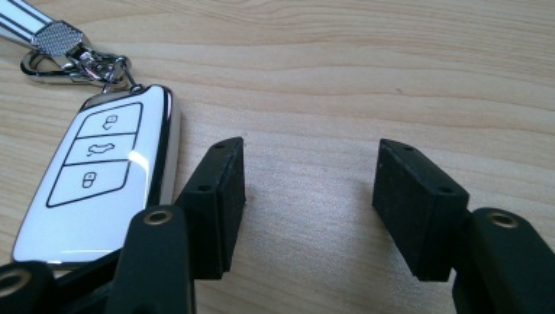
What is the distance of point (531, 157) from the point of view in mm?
118

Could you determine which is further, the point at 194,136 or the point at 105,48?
the point at 105,48

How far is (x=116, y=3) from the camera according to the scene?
0.536 ft

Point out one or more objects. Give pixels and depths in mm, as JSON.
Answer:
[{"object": "car key", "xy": [97, 178], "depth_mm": 96}]

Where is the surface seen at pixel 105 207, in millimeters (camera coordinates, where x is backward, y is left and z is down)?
(-91, 49, 15)

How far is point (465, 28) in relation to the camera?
0.153 m

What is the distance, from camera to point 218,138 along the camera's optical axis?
0.123 metres

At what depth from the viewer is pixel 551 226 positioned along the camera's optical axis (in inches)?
4.16

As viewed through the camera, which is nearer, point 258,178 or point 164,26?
point 258,178

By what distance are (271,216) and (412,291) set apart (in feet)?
0.164

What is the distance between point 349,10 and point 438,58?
50 mm

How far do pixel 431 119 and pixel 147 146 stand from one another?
10.8 cm

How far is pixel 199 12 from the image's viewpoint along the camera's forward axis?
0.159m

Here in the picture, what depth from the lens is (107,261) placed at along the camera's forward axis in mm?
64

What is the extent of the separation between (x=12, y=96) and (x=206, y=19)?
9.0 centimetres

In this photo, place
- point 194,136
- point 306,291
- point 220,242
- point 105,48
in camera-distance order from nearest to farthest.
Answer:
point 220,242 < point 306,291 < point 194,136 < point 105,48

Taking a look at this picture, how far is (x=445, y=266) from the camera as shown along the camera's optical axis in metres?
0.071

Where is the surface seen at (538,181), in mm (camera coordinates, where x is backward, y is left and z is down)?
(-113, -96, 9)
